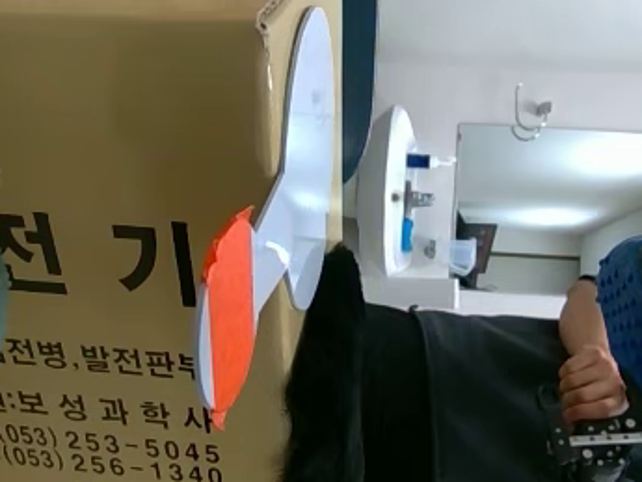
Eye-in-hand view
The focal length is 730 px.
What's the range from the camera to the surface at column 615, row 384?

Approx. 804 millimeters.

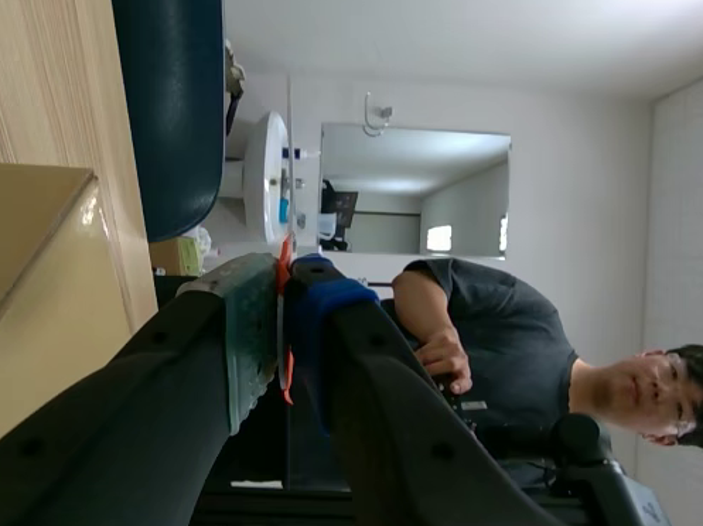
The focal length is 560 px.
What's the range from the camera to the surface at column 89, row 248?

Approx. 183 millimeters.

